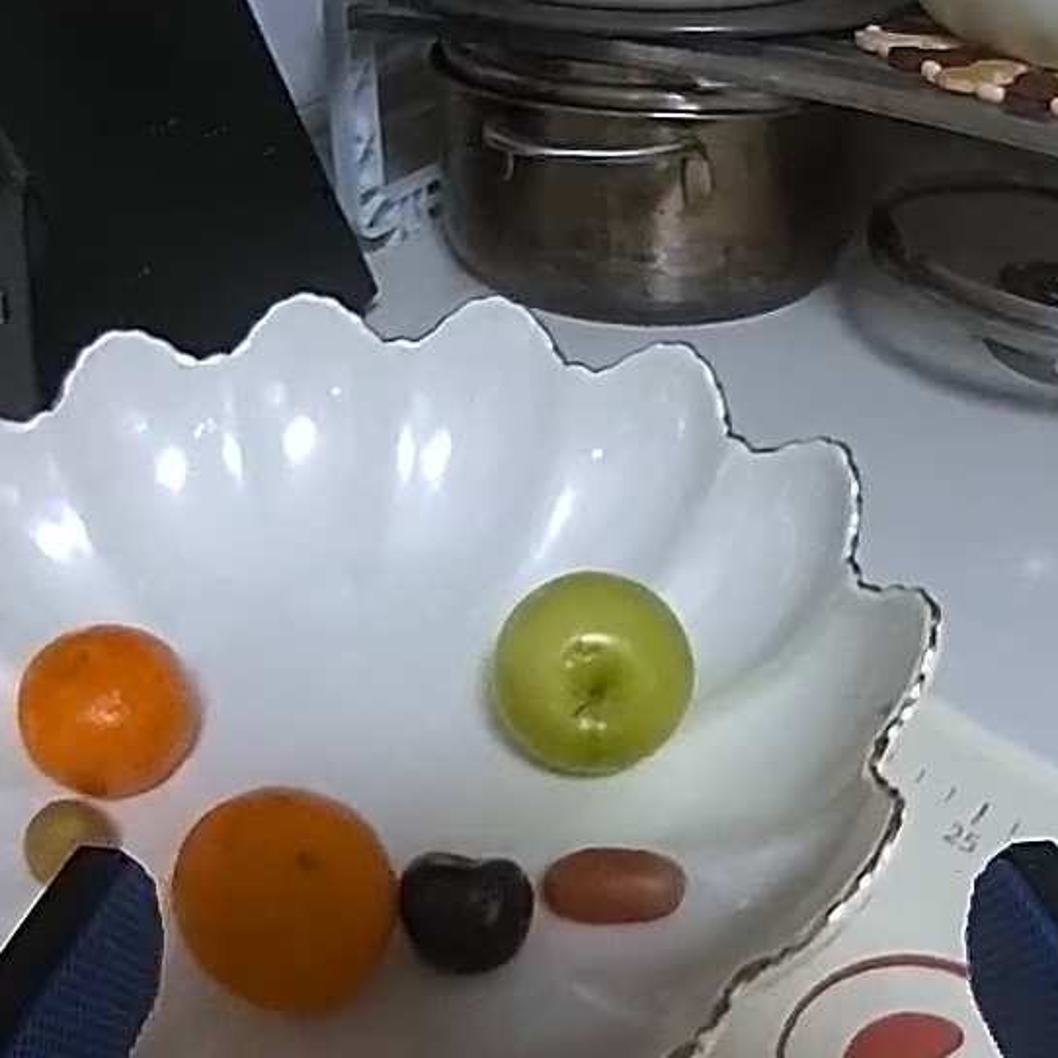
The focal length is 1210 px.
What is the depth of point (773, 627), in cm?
30.3
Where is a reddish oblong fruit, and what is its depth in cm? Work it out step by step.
Location: (615, 889)
Edge pixels: (541, 887), (686, 887)
Size in the image = 686 - 541 = 145 px
Actual size ≈ 3.2 cm
Depth = focal length × actual size / size in the image = 1210 × 3.2 / 145 = 26.7 cm
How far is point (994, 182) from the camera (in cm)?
52.5
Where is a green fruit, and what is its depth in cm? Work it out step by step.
Location: (590, 674)
Edge pixels: (495, 721), (682, 627)
Size in the image = √((682 - 495)² + (721 - 627)²) = 209 px
Actual size ≈ 5.0 cm
Depth = focal length × actual size / size in the image = 1210 × 5.0 / 209 = 28.9 cm
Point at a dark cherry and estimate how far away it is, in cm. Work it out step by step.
Location: (463, 908)
Edge pixels: (399, 914), (533, 914)
Size in the image = 533 - 399 = 134 px
Actual size ≈ 2.8 cm
Depth = focal length × actual size / size in the image = 1210 × 2.8 / 134 = 25.3 cm
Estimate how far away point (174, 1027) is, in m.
0.240
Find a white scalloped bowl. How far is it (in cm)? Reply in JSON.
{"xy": [332, 416], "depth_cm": 36.7}
